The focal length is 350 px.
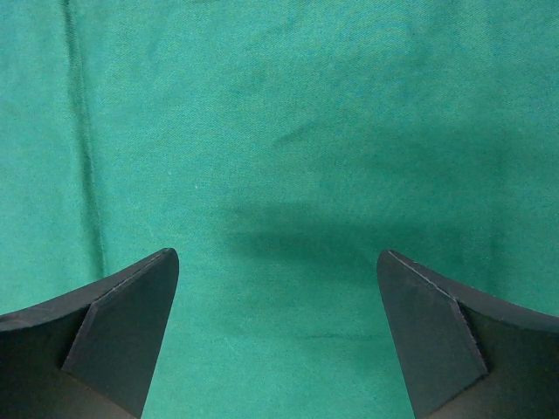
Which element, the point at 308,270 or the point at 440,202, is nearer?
the point at 440,202

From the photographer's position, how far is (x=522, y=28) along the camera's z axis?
148 mm

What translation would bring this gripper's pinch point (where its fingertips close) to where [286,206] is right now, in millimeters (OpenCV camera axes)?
(7, -20, 36)

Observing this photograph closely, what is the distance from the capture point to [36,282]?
9.03 inches

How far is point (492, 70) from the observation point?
153 mm

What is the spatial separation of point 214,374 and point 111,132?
0.160 meters

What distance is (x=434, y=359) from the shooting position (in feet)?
0.305

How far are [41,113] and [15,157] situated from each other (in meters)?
0.035

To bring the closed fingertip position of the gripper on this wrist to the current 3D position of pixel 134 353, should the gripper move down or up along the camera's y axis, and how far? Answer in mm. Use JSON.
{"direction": "down", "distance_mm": 27}

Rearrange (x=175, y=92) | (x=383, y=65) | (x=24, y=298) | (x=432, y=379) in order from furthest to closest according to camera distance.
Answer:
(x=24, y=298)
(x=175, y=92)
(x=383, y=65)
(x=432, y=379)

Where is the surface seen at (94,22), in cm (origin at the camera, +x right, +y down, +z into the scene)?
(-10.0, -10.2, 18.6)

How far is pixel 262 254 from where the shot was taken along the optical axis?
193mm

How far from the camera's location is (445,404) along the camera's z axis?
3.42 inches

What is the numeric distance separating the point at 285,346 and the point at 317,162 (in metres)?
0.109

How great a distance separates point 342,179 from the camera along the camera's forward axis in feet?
0.578

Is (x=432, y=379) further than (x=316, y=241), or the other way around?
(x=316, y=241)

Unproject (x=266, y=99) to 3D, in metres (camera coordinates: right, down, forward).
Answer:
(-0.006, -0.056, 0.176)

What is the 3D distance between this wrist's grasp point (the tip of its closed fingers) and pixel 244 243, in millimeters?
48

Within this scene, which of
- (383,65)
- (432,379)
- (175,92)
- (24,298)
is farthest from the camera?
(24,298)

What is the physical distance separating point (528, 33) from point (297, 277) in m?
0.157

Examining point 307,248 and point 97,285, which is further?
point 307,248

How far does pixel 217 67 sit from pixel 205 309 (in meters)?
0.138

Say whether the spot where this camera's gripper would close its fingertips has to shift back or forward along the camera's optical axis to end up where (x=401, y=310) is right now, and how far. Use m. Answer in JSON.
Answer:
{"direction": "back", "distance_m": 0.031}

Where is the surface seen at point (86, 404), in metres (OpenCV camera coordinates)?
(-0.046, 0.047, 0.081)

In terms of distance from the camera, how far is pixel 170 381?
22.4 cm

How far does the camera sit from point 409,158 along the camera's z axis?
0.551ft

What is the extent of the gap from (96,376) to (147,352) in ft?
0.103
